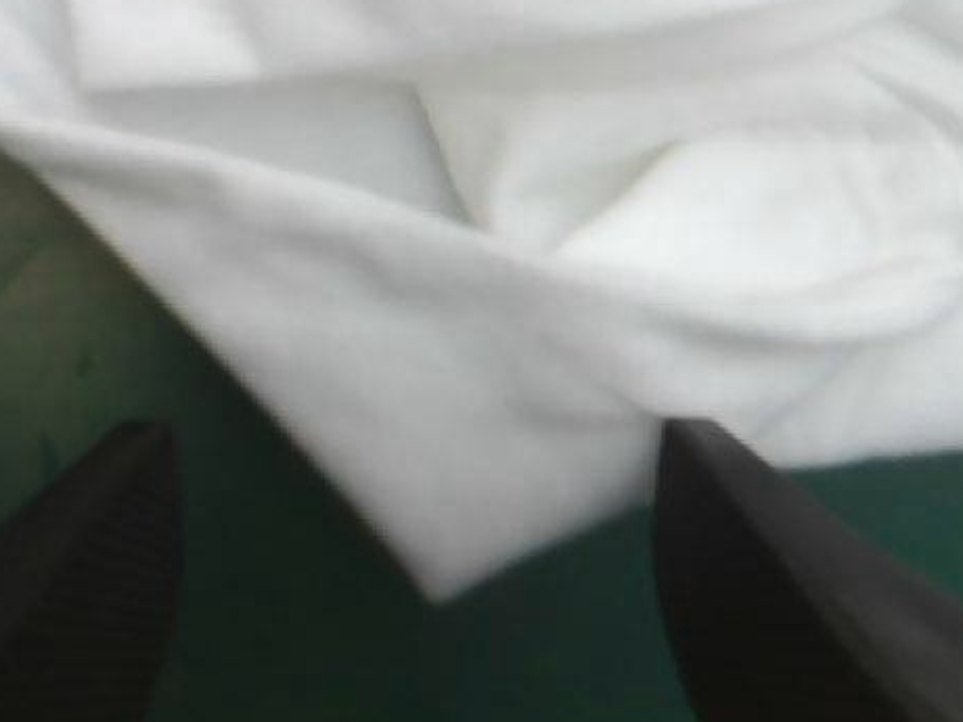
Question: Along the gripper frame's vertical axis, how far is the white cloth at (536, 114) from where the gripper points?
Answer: up 3.9 cm

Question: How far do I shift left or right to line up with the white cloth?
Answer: right 1.4 cm

